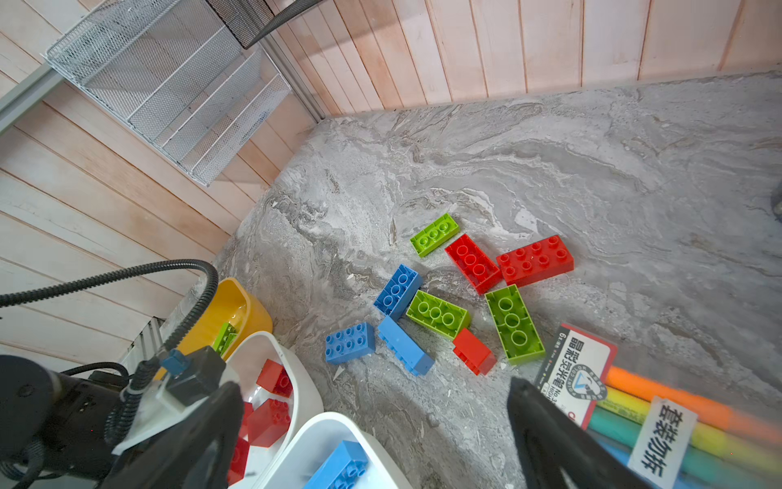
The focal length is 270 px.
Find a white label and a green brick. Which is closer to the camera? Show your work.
White label: pixel (669, 425), depth ≈ 18.2 cm
Green brick: pixel (519, 338), depth ≈ 25.5 cm
Depths: 18.2 < 25.5
Closer: white label
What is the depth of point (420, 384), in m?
0.29
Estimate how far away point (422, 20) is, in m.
0.49
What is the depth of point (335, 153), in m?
0.69
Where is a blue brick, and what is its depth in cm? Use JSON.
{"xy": [408, 352], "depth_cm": 28.7}
